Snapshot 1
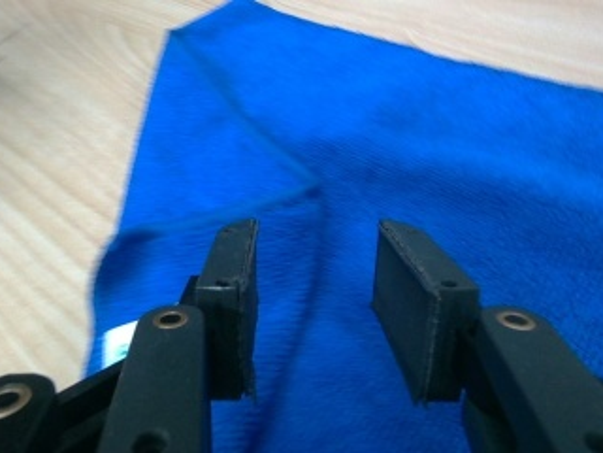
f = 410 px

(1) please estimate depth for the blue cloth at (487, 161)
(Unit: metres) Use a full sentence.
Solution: The camera sees the blue cloth at (487, 161) at a depth of 0.156 m.
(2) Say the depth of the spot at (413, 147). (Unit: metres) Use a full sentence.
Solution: In this image, the depth of the spot at (413, 147) is roughly 0.164 m.
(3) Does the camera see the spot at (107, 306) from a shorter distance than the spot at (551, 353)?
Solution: no
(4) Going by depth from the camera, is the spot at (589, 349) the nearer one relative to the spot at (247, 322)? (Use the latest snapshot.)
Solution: no
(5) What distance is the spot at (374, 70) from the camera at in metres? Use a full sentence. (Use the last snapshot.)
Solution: From where the picture was taken, the spot at (374, 70) is about 0.195 m away.
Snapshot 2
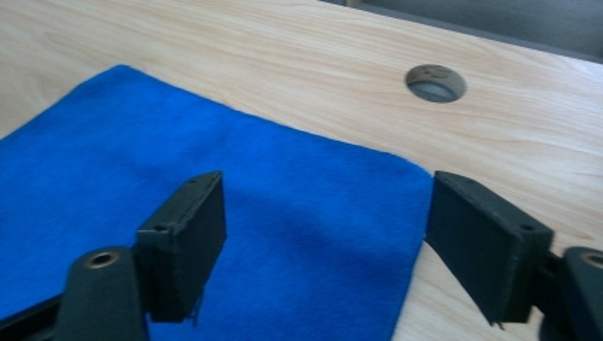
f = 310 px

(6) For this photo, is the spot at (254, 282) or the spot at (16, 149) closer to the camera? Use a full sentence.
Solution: Of the spot at (16, 149) and the spot at (254, 282), the one nearer the lens is the spot at (254, 282).
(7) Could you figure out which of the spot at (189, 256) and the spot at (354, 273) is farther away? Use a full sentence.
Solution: In terms of distance to the camera, between the spot at (189, 256) and the spot at (354, 273) the larger belongs to the spot at (354, 273).
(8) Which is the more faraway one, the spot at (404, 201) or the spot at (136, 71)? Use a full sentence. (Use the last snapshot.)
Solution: In terms of distance to the camera, between the spot at (404, 201) and the spot at (136, 71) the larger belongs to the spot at (136, 71).
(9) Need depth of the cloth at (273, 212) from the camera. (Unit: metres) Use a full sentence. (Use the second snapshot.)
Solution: Along the camera's viewing axis, the cloth at (273, 212) is 0.188 m out.
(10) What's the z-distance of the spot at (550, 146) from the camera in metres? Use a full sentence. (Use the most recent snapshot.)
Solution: The distance from the camera to the spot at (550, 146) is 0.215 m.
